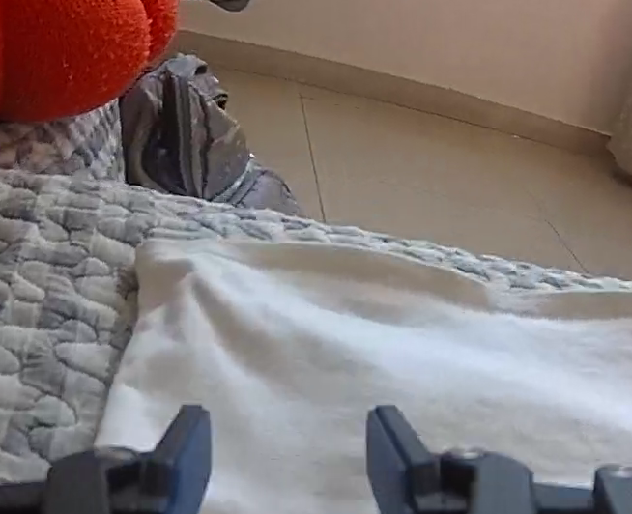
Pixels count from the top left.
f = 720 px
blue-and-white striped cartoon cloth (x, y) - not in the image
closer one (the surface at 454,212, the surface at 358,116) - the surface at 454,212
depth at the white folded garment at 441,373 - 271 mm
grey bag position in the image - 189,141
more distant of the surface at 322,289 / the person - not found
